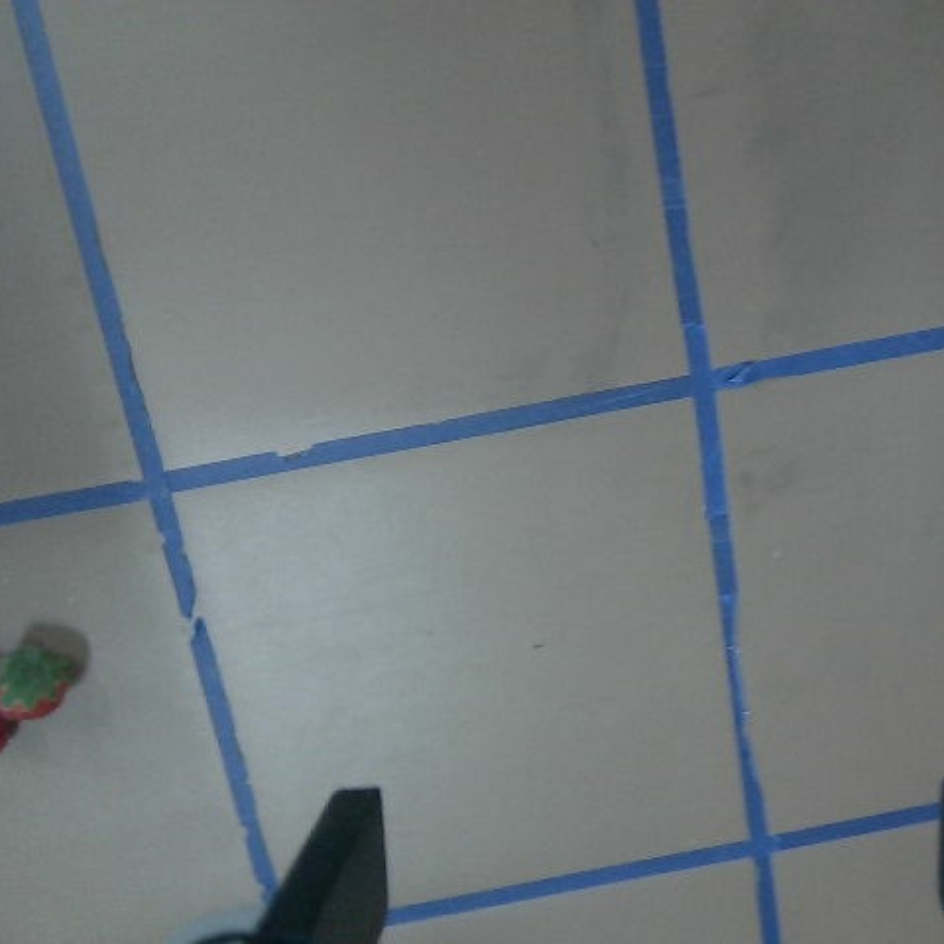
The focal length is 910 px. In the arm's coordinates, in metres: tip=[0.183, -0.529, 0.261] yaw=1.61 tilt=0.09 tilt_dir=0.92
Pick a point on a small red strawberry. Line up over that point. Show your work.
Small red strawberry: pixel (30, 679)
Spot straight below the gripper: (579, 512)
Error right in the image ≈ -0.239 m
Error up in the image ≈ -0.061 m
Image right, in the arm's axes = (cos(yaw), sin(yaw)) = (cos(1.61), sin(1.61)) = (-0.039, 0.999)
Image up, in the arm's axes = (-sin(yaw), cos(yaw)) = (-0.999, -0.039)
Move = error right * image right + error up * image up = -0.239 * (-0.039, 0.999) + (-0.061) * (-0.999, -0.039) = (0.070, -0.236) m
Goal = tip + move = (0.183, -0.529) + (0.070, -0.236) = (0.253, -0.765) m
Length of the move = sqrt(0.070^2 + (-0.236)^2) = 0.246 m
Lined up before the move (within 0.02 m)? 0.246 >= 0.02, so no
